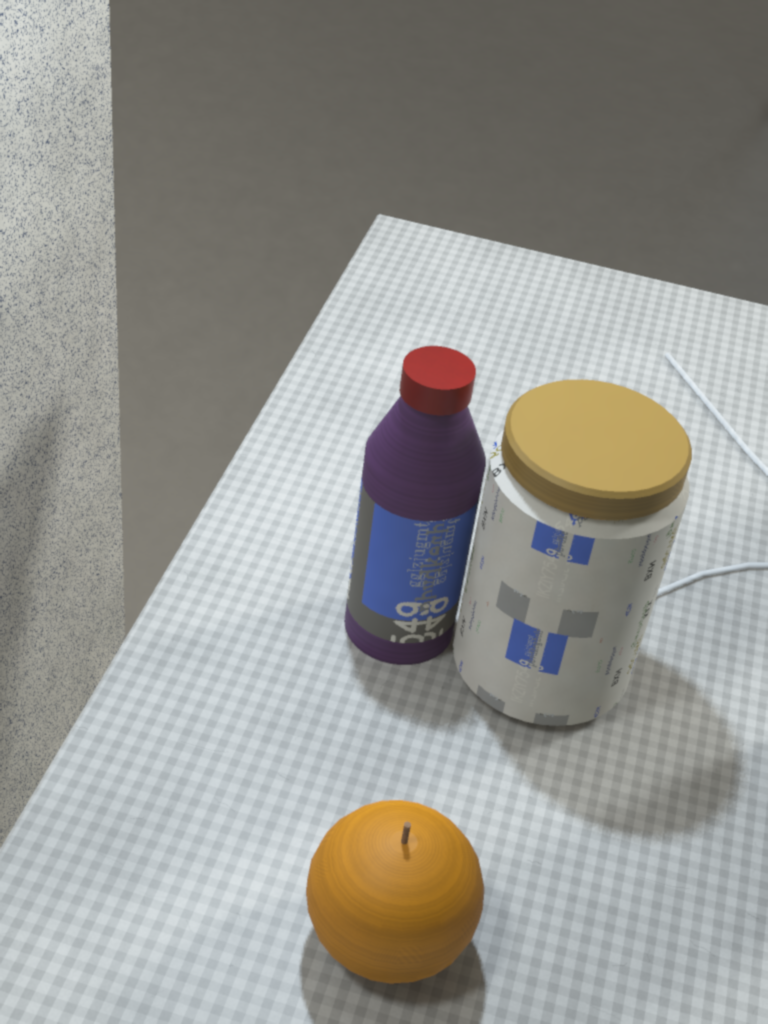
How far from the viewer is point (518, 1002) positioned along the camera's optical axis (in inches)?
20.98

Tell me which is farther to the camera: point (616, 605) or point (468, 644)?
point (468, 644)

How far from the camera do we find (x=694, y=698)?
2.158 ft

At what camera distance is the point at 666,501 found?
559 mm

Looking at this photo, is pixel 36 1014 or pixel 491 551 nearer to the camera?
pixel 36 1014

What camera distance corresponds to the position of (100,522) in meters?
1.179

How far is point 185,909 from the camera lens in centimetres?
54.8

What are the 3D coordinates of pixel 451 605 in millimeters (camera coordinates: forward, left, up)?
(642, -30, -42)

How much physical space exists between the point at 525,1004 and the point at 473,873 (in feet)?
0.197

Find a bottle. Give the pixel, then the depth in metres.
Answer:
(416, 513), 0.593 metres

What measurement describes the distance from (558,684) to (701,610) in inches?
4.94

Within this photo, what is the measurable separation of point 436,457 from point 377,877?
17.3 cm

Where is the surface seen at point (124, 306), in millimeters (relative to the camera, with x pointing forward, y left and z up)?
(2361, 431, 341)

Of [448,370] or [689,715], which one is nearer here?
[448,370]

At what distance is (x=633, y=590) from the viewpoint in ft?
1.906

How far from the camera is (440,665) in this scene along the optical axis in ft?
2.155

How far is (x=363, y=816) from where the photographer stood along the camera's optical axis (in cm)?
52.1

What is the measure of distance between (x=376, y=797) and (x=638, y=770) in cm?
11.7
